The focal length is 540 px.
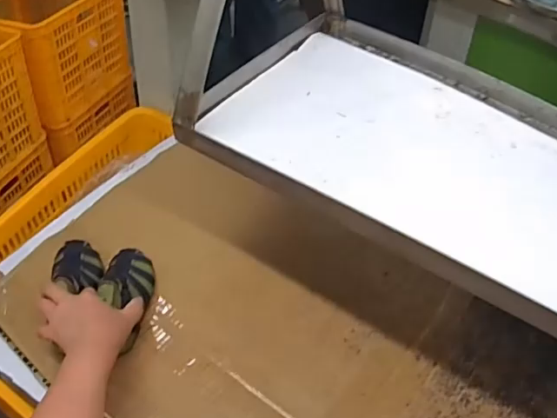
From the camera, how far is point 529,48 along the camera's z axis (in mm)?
1684

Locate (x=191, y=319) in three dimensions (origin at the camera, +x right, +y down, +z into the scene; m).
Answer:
(-0.111, 0.141, 0.667)

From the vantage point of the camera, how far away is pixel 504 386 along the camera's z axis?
60.4cm

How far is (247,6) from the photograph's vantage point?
2135mm

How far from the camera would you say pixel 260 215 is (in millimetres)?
806

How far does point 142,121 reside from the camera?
107.1cm

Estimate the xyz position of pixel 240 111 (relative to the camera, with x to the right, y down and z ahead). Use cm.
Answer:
(-4.3, -10.9, 59.1)

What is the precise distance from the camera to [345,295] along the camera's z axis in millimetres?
697

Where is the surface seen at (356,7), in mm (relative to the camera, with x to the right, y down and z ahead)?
(294, -762, 1916)

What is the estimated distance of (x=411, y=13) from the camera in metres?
1.842

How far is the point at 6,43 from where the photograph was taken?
1344 mm

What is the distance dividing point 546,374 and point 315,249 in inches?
14.45

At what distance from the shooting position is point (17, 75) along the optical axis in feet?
4.776
